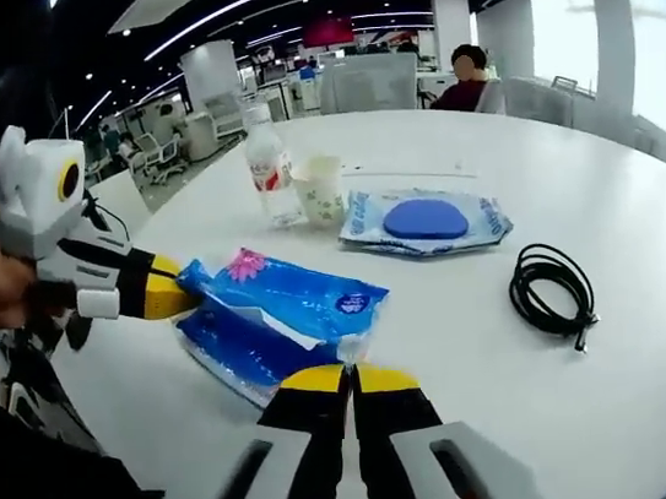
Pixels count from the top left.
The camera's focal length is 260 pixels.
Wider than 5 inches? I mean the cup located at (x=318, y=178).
no
